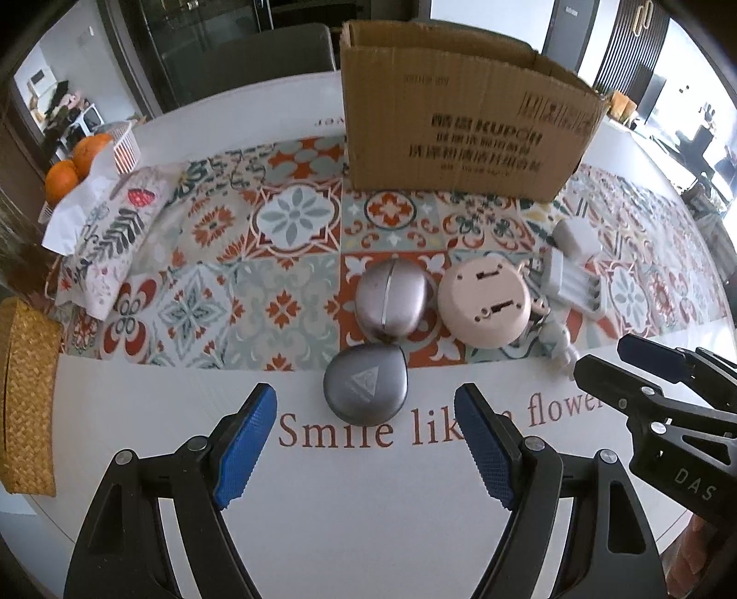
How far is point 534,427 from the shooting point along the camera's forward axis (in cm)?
17.7

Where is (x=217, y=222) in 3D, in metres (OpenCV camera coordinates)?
(-0.157, -0.096, 0.260)

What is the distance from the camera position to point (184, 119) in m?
0.391

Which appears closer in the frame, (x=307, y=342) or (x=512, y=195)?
(x=307, y=342)

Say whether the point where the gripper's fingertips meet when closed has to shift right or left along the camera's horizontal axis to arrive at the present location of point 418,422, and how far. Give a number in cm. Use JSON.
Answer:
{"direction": "right", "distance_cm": 3.7}

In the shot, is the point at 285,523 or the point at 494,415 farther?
the point at 285,523

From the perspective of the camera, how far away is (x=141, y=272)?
0.241 meters

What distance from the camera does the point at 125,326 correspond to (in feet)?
0.711

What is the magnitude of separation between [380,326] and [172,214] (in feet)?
0.949

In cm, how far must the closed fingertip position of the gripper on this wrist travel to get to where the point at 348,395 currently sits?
4.1

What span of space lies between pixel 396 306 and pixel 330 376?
0.206ft

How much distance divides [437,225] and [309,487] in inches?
9.56

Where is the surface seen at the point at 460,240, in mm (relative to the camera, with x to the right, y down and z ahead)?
(86, -65, 239)

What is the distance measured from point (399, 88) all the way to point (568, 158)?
7.02 inches

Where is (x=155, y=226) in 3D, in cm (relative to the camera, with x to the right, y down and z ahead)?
(-25.9, -10.7, 26.7)

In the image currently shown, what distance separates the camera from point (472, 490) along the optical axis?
163mm

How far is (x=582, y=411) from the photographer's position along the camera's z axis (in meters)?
0.177

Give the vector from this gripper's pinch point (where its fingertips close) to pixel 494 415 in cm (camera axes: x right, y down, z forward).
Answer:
(4.5, 0.1, -4.4)

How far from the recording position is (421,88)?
0.509ft

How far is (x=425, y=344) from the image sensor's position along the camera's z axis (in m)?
0.206

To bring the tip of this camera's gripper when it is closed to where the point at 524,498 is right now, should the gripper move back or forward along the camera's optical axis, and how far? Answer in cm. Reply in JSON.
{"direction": "back", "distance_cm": 8.1}

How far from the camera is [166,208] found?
27.7 cm

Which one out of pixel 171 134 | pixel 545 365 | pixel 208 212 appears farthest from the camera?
pixel 171 134

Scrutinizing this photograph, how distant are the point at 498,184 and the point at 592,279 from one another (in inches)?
5.36

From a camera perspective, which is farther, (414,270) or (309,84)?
(309,84)

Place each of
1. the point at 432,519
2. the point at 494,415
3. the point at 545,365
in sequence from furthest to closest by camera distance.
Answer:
1. the point at 545,365
2. the point at 432,519
3. the point at 494,415
